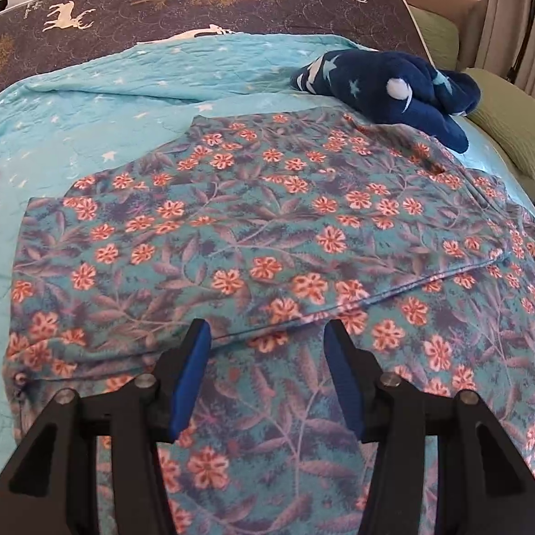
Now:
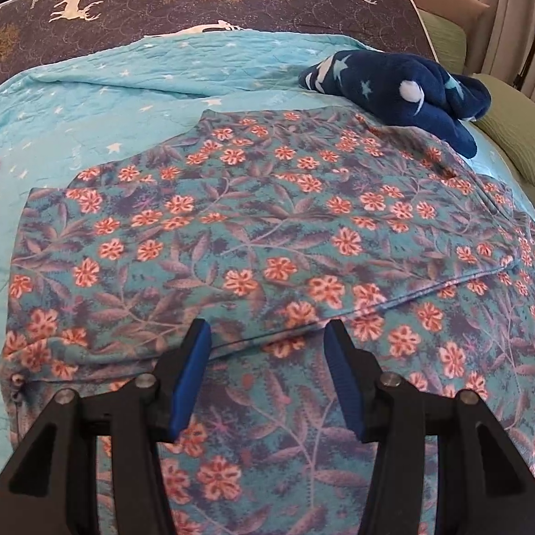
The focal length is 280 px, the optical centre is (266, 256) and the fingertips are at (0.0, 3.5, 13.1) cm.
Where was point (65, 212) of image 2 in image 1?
[63, 220]
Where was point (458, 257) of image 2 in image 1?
[444, 251]
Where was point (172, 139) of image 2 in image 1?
[164, 146]
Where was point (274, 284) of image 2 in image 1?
[259, 282]
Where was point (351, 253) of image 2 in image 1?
[335, 251]
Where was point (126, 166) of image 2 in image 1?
[120, 174]
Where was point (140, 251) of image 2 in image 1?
[133, 254]
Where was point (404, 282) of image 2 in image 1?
[388, 277]
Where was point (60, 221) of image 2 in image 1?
[59, 229]
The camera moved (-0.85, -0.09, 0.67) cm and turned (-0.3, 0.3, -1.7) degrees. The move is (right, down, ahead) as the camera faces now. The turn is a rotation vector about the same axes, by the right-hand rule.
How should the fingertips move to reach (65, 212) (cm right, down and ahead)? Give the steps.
Same point in image 1: (63, 220)
Lens distortion: too large to triangulate
Depth: about 15.9 cm
Right of the camera: about -14.2 cm
Down from the camera: about -3.2 cm
From the fingertips = (right, down, depth) - fingertips = (-14.2, -3.2, 15.9) - (0.0, 3.5, 13.1) = (-14.2, -6.7, 2.8) cm
If I closed now, would that point be between the fingertips? no
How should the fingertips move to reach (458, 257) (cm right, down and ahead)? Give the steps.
Same point in image 1: (444, 251)
Lens distortion: too large to triangulate
Depth: about 15.9 cm
Right of the camera: about 13.1 cm
Down from the camera: about 0.0 cm
From the fingertips = (right, down, depth) - fingertips = (13.1, 0.0, 15.9) - (0.0, 3.5, 13.1) = (13.1, -3.5, 2.8) cm
If I closed now, would that point be between the fingertips? no
